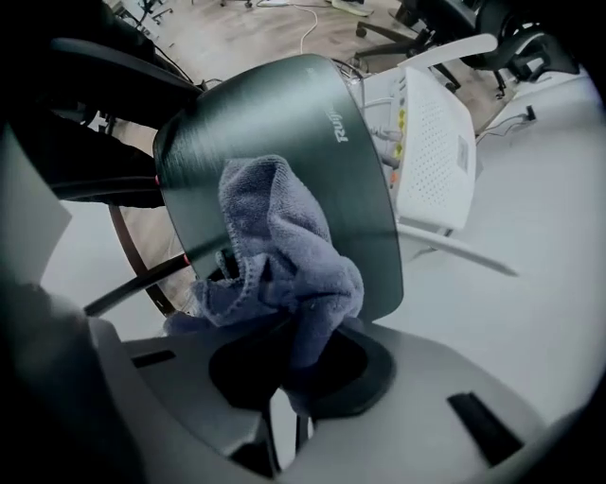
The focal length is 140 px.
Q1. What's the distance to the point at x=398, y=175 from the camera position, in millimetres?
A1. 109 mm.

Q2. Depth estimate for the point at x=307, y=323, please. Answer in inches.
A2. 3.2 in.

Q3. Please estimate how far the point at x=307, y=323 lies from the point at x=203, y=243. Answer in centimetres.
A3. 9.6 cm.

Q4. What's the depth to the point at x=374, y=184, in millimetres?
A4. 94 mm.

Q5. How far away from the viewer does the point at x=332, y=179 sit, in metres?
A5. 0.092 m.

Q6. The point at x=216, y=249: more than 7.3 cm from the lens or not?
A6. Yes.

